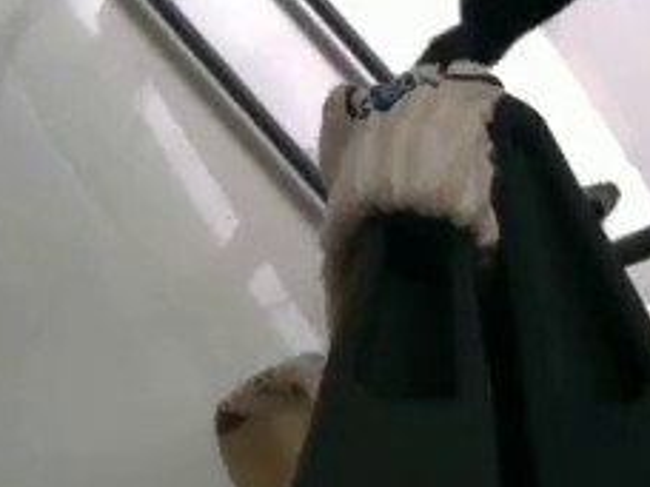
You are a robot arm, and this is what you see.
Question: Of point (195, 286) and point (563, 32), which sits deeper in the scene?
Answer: point (563, 32)

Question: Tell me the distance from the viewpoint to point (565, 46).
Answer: ~1107 millimetres

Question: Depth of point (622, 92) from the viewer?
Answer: ~1122 millimetres

